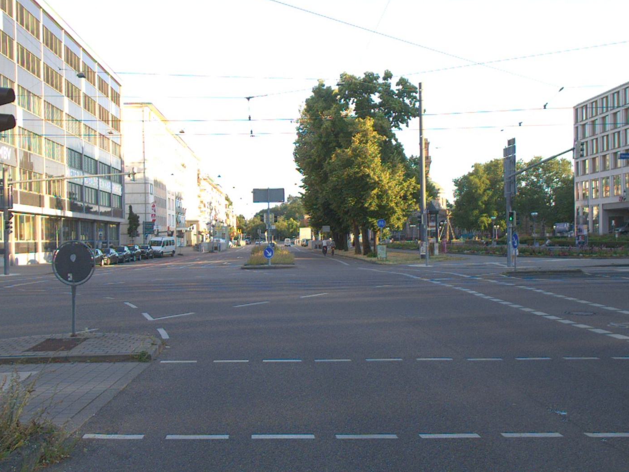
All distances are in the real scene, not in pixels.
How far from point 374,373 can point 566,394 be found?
2.23 meters

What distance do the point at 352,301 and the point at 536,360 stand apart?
867cm

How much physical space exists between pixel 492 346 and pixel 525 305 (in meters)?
6.23

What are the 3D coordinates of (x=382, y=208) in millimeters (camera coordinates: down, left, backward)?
(-2128, -5534, -59454)

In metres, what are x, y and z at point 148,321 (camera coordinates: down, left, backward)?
(1.65, 3.36, -14.66)

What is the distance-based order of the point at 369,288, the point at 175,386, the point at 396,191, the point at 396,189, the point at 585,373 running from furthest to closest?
the point at 396,191 → the point at 396,189 → the point at 369,288 → the point at 585,373 → the point at 175,386

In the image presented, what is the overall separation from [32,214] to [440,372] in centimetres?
6086

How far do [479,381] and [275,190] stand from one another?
3825 cm

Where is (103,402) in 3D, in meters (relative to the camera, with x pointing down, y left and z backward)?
(1.56, 2.08, -7.08)

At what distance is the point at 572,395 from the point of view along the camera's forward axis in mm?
7687

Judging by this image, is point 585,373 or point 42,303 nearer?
point 585,373

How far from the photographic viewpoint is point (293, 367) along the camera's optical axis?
937 centimetres

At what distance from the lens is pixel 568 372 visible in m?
9.05

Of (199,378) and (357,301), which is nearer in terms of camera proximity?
(199,378)

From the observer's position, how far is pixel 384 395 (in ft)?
25.0

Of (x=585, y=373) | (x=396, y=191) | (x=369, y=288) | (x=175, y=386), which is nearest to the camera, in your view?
(x=175, y=386)

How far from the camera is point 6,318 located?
15778 mm

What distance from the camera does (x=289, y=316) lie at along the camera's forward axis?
1516 cm

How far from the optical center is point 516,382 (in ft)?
27.5

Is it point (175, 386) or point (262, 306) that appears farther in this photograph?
point (262, 306)

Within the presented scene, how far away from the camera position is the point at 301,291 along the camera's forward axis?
70.6 ft

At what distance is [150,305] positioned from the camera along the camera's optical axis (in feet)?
58.3

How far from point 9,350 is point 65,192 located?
65.8 meters
